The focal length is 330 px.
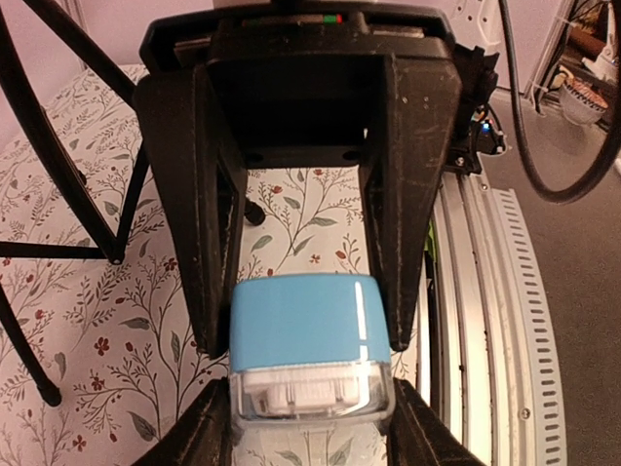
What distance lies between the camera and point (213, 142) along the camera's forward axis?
0.296 feet

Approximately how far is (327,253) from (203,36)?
254 mm

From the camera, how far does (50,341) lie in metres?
0.244

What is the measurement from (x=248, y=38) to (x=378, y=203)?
0.070m

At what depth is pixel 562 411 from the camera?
0.222 meters

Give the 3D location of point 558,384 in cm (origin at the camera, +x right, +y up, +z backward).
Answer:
(24.1, -14.8, -23.9)

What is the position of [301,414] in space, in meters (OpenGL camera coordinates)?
(-0.002, -0.039, -0.064)

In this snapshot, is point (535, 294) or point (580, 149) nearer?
point (535, 294)

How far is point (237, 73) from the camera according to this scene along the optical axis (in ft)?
0.274

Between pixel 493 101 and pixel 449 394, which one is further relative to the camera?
pixel 493 101

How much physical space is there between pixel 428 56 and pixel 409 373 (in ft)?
0.811

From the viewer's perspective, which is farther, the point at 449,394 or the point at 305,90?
the point at 449,394

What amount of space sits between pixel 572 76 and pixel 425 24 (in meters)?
0.995

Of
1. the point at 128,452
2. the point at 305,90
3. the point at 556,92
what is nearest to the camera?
the point at 305,90

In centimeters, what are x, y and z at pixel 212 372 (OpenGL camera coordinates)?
(-8.0, -11.4, -24.7)

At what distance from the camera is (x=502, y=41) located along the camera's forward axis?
307mm

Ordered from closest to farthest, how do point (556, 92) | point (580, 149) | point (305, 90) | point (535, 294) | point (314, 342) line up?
point (314, 342) < point (305, 90) < point (535, 294) < point (580, 149) < point (556, 92)

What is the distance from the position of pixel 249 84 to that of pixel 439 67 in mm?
53

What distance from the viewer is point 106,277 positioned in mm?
292

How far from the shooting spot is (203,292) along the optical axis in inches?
3.21

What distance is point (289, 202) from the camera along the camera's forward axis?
14.21 inches

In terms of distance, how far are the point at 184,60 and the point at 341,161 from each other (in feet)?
0.239

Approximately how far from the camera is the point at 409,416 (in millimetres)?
74
